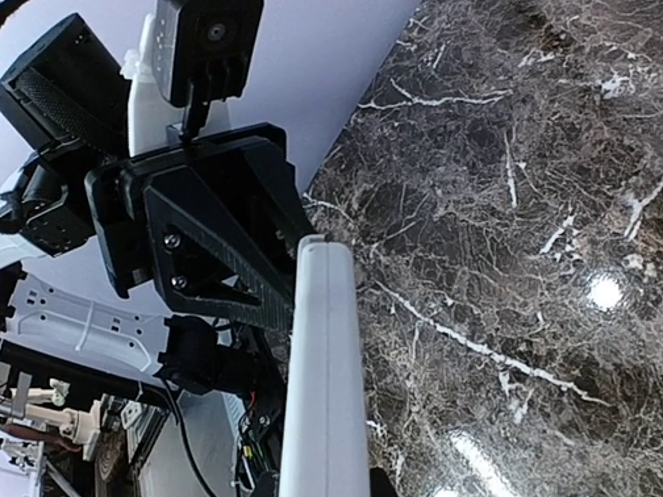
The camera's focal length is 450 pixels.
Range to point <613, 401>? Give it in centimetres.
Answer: 24.2 cm
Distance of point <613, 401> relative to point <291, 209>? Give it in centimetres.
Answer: 23.9 cm
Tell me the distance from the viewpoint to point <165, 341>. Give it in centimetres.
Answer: 50.7 cm
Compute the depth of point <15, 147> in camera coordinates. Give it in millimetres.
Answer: 533 mm
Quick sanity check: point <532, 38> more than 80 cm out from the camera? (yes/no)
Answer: No
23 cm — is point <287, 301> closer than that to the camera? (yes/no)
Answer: Yes
